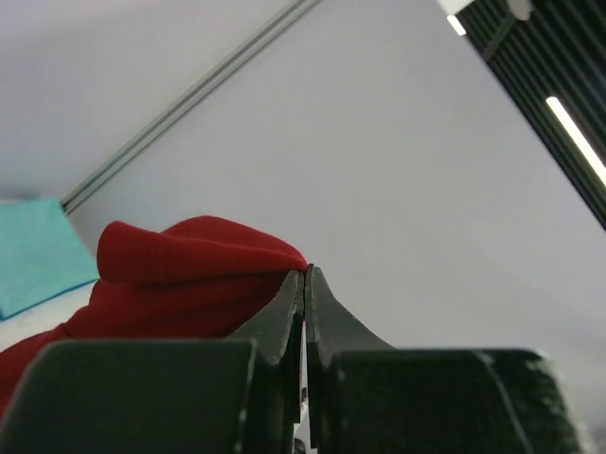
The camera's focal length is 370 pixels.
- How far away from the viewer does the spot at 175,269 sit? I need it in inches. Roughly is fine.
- Somewhere near 6 in.
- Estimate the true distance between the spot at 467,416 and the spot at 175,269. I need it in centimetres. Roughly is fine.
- Roughly 14 cm.
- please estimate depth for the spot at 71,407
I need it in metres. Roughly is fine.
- I'd say 0.03 m.
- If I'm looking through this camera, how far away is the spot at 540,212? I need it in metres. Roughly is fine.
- Depth: 0.70 m.
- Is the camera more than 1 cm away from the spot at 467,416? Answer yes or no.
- yes
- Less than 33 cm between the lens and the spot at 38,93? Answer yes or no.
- no
